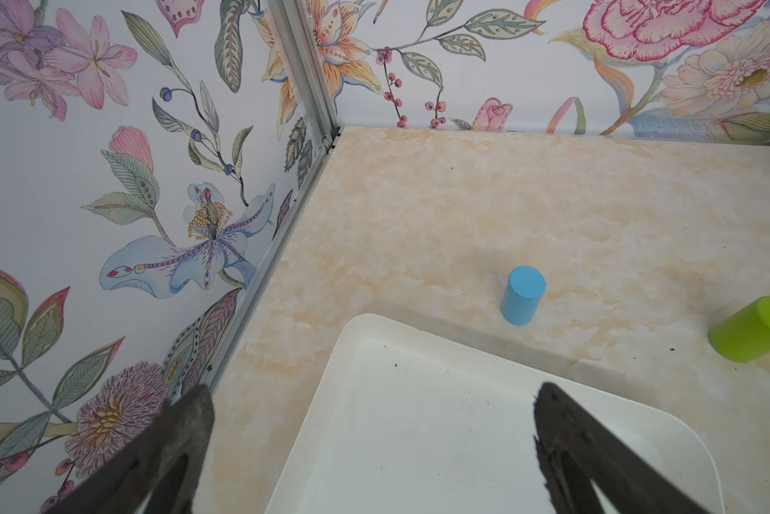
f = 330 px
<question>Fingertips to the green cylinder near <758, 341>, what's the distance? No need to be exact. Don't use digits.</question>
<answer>thirty-three centimetres</answer>
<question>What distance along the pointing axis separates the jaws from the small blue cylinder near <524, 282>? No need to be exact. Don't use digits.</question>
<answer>seventeen centimetres</answer>
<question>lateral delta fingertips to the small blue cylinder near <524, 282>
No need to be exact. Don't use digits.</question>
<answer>thirteen centimetres to the right</answer>
